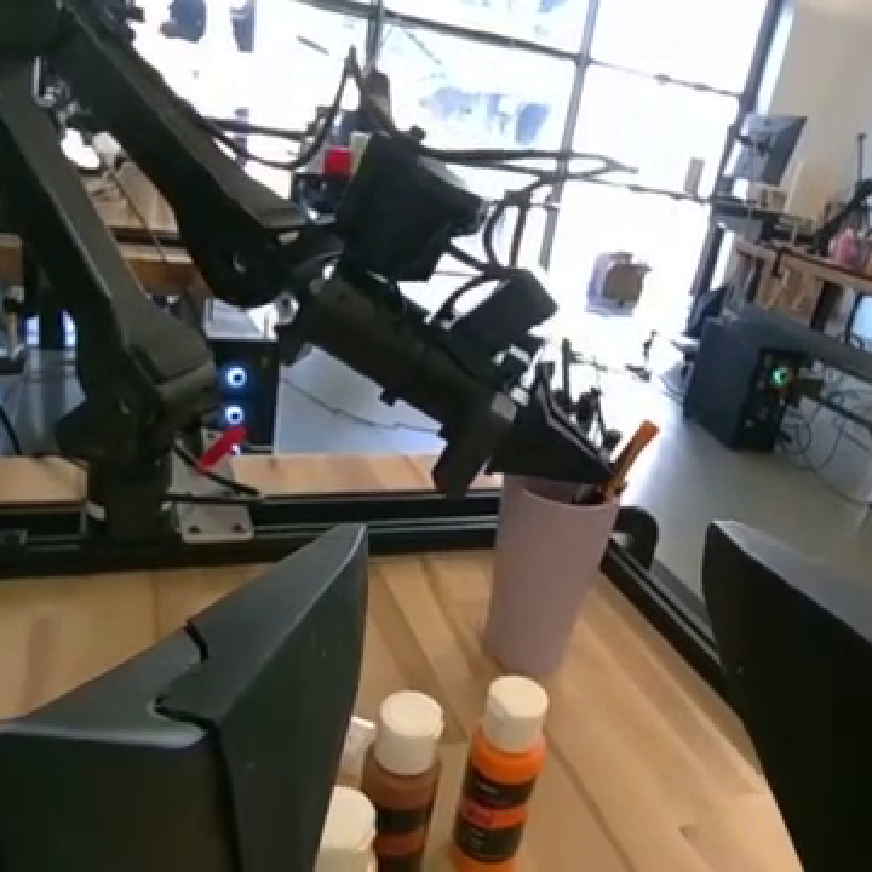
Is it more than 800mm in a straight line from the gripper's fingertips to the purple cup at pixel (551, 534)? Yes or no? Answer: No.
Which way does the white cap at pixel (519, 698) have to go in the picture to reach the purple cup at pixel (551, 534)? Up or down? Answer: up
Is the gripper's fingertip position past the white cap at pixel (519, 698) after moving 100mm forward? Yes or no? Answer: No.
